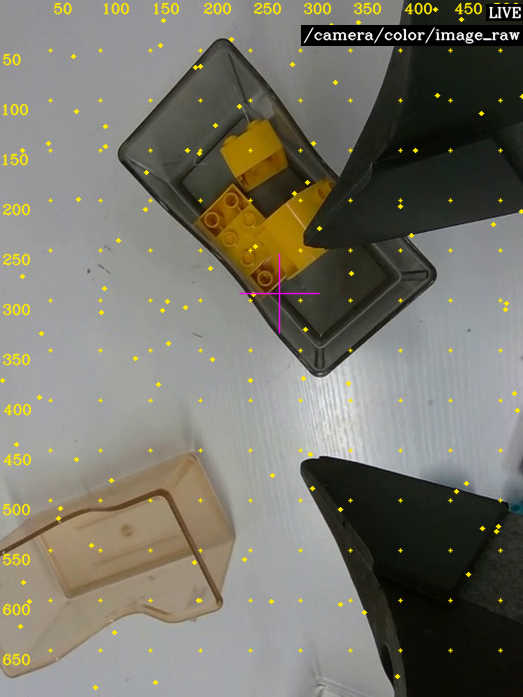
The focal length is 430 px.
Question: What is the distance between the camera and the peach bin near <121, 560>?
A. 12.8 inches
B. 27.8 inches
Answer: A. 12.8 inches

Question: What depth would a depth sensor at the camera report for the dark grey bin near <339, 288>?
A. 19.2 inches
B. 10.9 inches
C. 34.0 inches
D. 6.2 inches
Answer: B. 10.9 inches

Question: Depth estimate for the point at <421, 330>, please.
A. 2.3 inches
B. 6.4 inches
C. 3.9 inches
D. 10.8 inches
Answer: D. 10.8 inches

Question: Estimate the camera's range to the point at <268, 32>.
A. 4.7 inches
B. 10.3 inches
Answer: B. 10.3 inches

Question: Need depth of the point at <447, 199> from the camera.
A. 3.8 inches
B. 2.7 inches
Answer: A. 3.8 inches

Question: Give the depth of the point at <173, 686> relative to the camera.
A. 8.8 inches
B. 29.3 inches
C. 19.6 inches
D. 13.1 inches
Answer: D. 13.1 inches

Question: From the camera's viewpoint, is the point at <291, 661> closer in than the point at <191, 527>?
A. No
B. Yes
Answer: A. No

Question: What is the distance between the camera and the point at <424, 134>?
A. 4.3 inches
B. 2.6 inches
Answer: B. 2.6 inches

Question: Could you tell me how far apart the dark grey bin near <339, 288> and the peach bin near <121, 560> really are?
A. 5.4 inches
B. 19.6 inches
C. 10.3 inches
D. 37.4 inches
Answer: C. 10.3 inches

